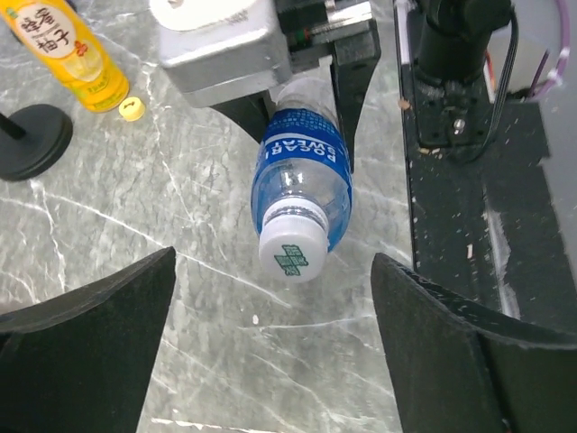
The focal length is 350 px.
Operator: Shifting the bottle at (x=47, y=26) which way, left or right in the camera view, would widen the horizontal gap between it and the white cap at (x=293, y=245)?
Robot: Left
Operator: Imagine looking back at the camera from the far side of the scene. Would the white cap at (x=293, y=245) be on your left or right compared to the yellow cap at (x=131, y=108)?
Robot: Left
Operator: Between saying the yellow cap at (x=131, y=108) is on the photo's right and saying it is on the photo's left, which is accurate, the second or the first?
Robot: The second
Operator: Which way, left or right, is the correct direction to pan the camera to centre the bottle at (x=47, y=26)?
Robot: Left
